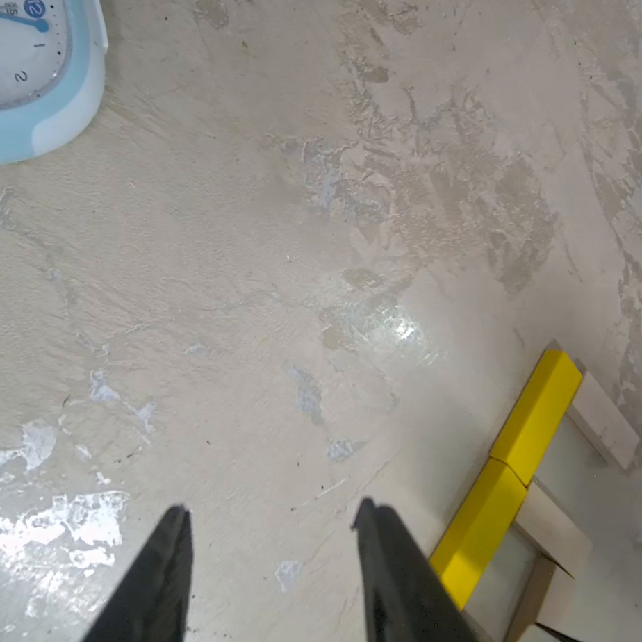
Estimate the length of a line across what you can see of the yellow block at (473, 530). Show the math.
Actual size ≈ 3.7 cm
Edges: (454, 519), (499, 546)
Size in pixels = √((499 - 454)² + (546 - 519)²) = 52 px
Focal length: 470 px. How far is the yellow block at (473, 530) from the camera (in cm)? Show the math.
Distance = focal length · actual size / size in pixels = 470 · 3.7 / 52 = 33.4 cm
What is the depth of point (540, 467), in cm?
36.0
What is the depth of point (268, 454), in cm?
26.2
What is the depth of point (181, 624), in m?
0.085
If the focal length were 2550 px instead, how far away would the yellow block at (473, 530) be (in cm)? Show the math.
Distance = focal length · actual size / size in pixels = 2550 · 3.7 / 52 = 181.4 cm
